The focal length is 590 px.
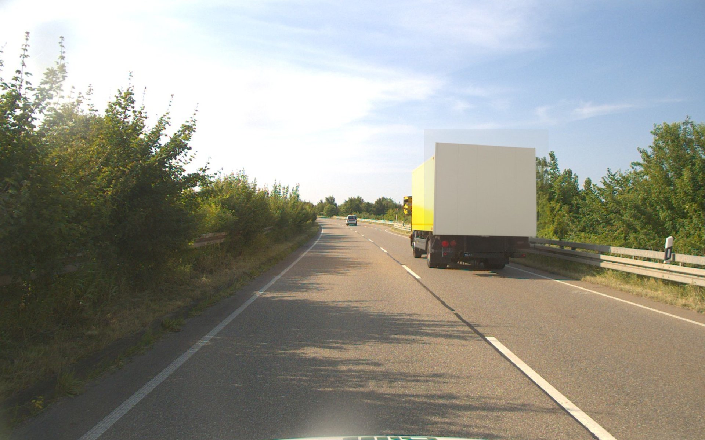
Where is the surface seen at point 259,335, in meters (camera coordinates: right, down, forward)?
(-1.30, 1.50, 7.84)

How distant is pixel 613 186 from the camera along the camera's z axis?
2901 centimetres

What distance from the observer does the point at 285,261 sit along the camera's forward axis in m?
21.0

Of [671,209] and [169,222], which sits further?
[671,209]

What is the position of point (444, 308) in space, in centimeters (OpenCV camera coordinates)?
(149, 153, 1027)

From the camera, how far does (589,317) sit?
31.5 feet

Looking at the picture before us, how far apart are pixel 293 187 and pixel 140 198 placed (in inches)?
1540

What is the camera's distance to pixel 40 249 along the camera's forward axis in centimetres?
561

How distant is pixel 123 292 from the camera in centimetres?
897

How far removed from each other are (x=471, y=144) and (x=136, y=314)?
10074 millimetres

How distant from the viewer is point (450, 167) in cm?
1523

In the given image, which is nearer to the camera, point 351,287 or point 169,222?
point 169,222

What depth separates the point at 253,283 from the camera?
13.7 metres

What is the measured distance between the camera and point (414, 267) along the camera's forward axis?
19.1 metres

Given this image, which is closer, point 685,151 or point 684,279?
point 684,279

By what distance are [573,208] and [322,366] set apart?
31.1m

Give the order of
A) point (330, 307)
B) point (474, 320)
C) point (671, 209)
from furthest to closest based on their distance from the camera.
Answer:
point (671, 209), point (330, 307), point (474, 320)

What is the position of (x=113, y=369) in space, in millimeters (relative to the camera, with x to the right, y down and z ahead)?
(-2448, 1457, 5927)

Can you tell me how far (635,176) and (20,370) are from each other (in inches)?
795

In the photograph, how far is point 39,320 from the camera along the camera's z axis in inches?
249

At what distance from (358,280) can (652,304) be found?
6607mm

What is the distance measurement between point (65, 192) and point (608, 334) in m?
6.99

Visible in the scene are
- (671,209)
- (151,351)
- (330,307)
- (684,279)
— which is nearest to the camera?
(151,351)
